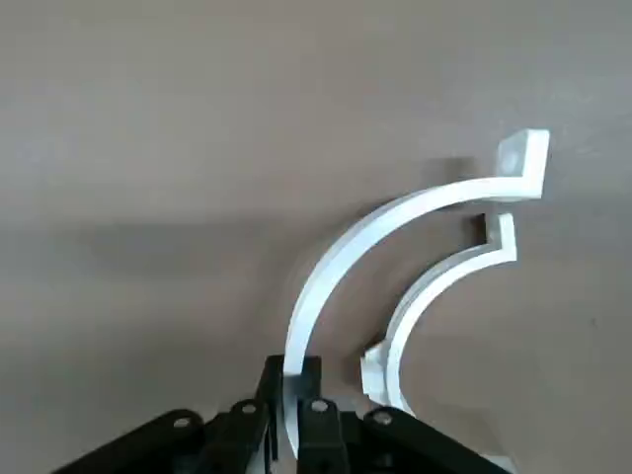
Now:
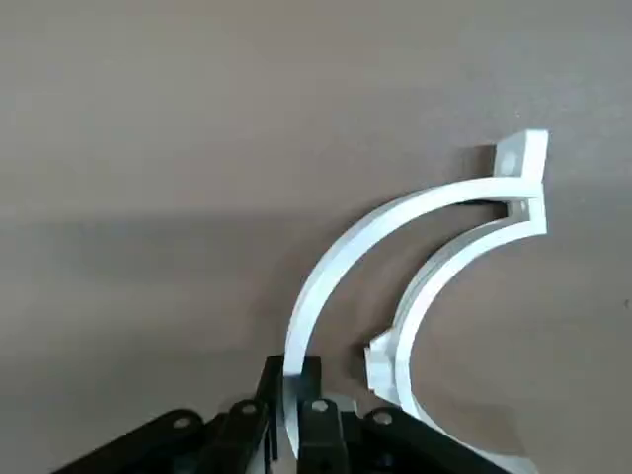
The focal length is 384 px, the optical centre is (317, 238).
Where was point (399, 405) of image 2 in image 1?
[395, 407]
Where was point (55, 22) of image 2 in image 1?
[101, 72]
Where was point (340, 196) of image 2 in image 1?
[343, 223]
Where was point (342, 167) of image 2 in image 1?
[345, 198]
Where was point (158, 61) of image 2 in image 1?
[187, 105]
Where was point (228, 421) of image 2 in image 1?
on the gripper
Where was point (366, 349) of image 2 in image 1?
[362, 358]
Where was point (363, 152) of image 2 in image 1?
[364, 185]
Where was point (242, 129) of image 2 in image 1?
[258, 164]
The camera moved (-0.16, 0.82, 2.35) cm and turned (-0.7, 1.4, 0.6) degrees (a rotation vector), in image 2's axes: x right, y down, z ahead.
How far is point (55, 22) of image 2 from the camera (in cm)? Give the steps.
In image 1: (101, 72)
Lens distortion: small
With the camera's turn undone = (101, 72) rotated by (0.7, -1.4, -0.6) degrees = (85, 66)
Parallax in y = 66 - 22 = 44 px
Pixels from centre = 66 - 238 = -172 px
Depth = (focal length × move down - pixels from centre × move ahead) / parallax = (384 × 0.82 - (-172) × 2.35) / 44 = (314.88 - (-404.2)) / 44 = 719.08 / 44 = 16.3 cm
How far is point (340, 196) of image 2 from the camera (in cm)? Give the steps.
In image 1: (343, 223)
Lens distortion: small
With the camera's turn undone = (343, 223) rotated by (0.7, -1.4, -0.6) degrees = (333, 218)
Parallax in y = 218 - 196 = 22 px
Pixels from centre = 218 - 238 = -20 px
Depth = (focal length × move down - pixels from centre × move ahead) / parallax = (384 × 0.82 - (-20) × 2.35) / 22 = (314.88 - (-47)) / 22 = 361.88 / 22 = 16.4 cm
